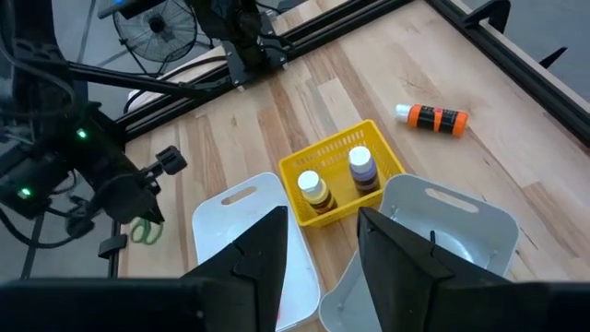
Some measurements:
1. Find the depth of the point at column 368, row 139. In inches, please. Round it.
18
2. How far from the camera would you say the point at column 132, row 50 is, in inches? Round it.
88
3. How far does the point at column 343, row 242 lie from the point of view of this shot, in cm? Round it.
42
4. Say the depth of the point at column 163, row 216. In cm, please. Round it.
55
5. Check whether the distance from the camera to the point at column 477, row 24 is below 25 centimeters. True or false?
false
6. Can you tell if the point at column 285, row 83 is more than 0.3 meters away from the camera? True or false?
true
